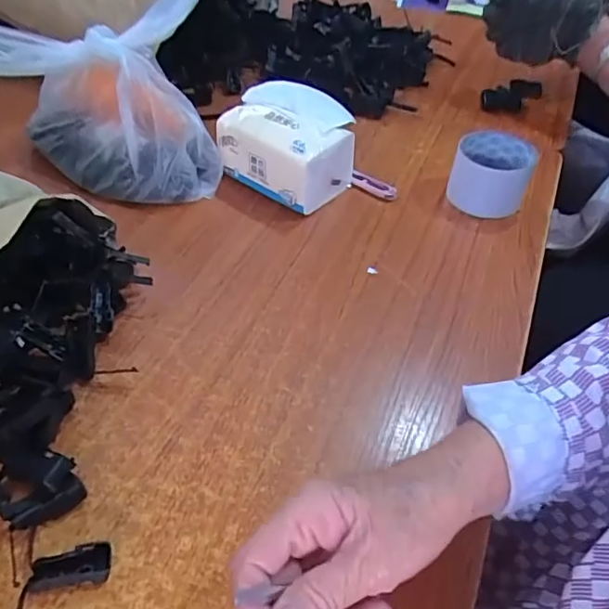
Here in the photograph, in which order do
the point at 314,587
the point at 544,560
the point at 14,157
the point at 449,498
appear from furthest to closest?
the point at 14,157 → the point at 544,560 → the point at 449,498 → the point at 314,587

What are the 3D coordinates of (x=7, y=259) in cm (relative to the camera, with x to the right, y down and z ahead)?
(-23.3, -3.5, 40.7)

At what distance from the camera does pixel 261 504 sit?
0.35 m

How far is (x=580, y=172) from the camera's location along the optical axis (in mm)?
853

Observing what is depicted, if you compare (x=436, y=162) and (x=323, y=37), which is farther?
(x=323, y=37)

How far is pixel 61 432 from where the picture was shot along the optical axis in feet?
1.25

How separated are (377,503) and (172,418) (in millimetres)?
199

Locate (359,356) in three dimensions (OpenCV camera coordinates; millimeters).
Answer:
(47, 44, 444)

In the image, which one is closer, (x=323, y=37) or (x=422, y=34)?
(x=323, y=37)

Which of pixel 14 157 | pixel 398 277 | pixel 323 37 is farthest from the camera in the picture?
pixel 323 37

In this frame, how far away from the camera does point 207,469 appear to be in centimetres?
36.7

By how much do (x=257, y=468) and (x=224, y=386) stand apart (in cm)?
7.5

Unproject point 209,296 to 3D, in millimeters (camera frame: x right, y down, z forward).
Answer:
(-88, -7, 480)

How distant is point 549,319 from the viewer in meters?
0.70

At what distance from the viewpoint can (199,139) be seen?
559mm

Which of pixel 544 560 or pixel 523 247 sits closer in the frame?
pixel 544 560

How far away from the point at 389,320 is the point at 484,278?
0.371 ft

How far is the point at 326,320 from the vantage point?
0.47 m

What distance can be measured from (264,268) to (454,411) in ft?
0.72

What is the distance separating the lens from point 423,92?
75.3 cm

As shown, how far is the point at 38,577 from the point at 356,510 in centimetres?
20.2

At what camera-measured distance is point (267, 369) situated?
0.43 metres

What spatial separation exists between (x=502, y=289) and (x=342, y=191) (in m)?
0.21
